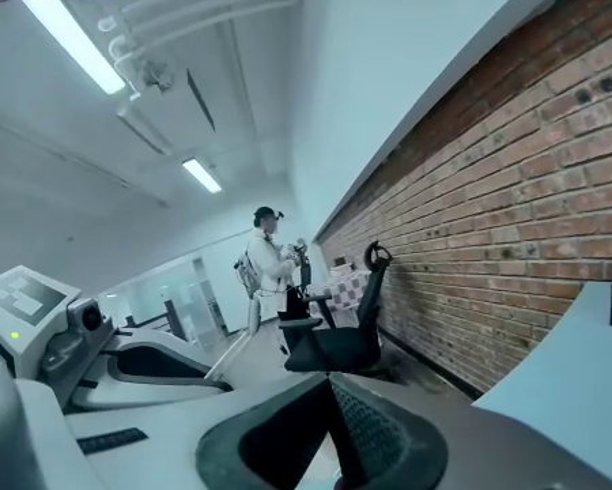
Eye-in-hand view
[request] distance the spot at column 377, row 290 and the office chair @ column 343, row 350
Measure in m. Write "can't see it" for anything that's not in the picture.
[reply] ~0.457 meters
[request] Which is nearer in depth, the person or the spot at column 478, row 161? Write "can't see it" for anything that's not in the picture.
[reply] the spot at column 478, row 161
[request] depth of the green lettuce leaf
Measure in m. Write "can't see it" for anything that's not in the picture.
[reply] can't see it
